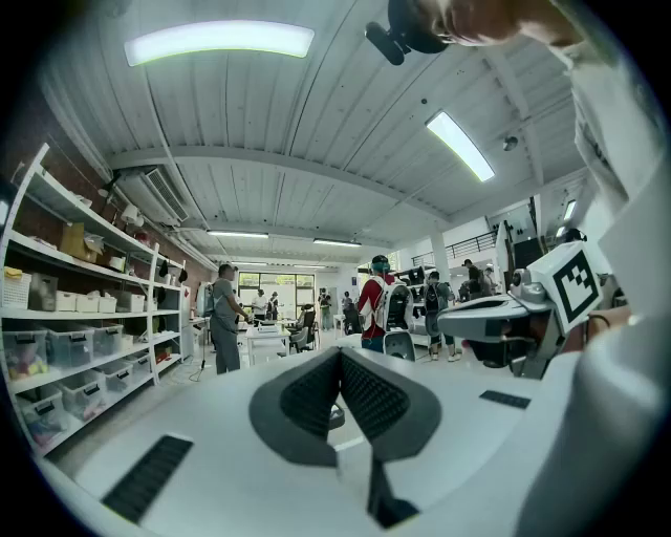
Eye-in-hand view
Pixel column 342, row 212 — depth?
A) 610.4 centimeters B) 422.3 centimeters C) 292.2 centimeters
C) 292.2 centimeters
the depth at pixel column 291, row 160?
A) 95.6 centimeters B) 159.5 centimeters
B) 159.5 centimeters
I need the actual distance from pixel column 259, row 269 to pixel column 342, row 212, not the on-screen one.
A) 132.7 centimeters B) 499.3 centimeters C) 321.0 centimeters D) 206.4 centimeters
C) 321.0 centimeters
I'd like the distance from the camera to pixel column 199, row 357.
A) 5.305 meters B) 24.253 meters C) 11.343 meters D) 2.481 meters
D) 2.481 meters
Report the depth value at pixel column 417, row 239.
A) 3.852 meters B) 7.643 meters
A) 3.852 meters
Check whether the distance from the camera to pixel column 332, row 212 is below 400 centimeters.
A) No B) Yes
B) Yes
